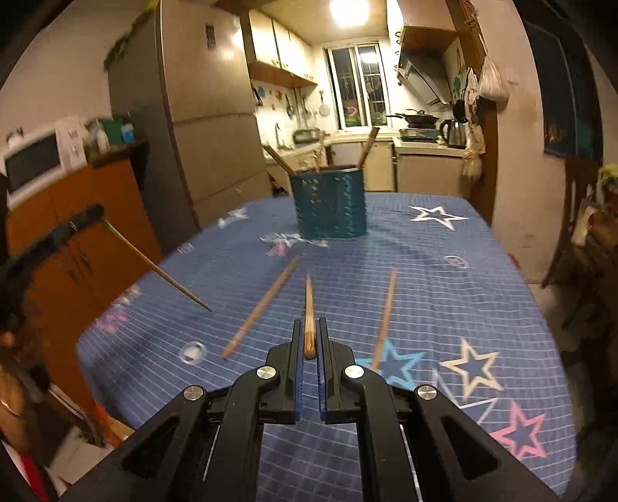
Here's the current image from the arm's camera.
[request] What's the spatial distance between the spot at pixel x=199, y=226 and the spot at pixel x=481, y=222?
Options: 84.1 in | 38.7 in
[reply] 38.7 in
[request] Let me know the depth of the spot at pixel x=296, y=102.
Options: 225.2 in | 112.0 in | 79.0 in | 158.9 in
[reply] 112.0 in
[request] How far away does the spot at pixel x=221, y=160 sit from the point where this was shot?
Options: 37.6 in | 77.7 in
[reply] 37.6 in
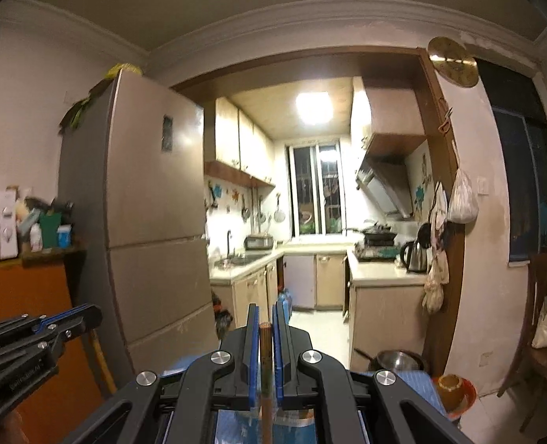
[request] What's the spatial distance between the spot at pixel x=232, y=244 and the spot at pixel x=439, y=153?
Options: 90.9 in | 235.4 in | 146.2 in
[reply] 90.9 in
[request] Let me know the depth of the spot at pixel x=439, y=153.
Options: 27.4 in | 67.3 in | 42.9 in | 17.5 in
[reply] 42.9 in
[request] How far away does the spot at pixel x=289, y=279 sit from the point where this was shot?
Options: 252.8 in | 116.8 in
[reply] 116.8 in
